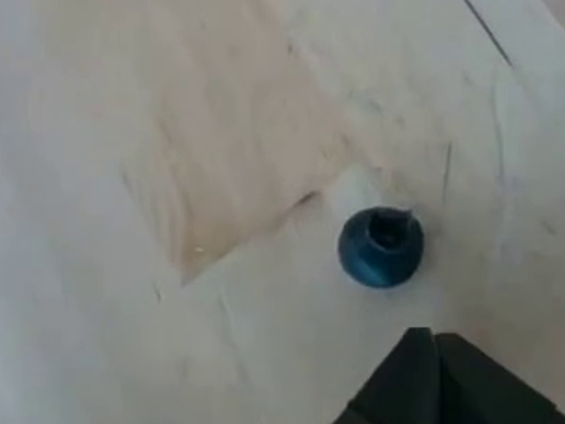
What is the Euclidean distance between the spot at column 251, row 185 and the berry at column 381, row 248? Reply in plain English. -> roughly 3.1 centimeters
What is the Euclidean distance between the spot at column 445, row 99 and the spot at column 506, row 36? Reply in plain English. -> roughly 1.6 centimeters
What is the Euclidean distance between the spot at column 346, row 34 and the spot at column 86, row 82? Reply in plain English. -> roughly 5.7 centimeters
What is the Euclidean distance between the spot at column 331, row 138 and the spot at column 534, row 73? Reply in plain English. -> roughly 4.0 centimeters
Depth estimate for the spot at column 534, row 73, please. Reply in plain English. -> The spot at column 534, row 73 sits about 10.8 centimeters away.
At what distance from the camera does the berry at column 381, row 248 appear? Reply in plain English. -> The berry at column 381, row 248 sits about 10.6 centimeters away.
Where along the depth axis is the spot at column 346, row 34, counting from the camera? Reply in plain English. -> It's about 12.0 centimeters away.
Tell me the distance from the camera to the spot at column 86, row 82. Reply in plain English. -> Maybe 13.8 centimeters.
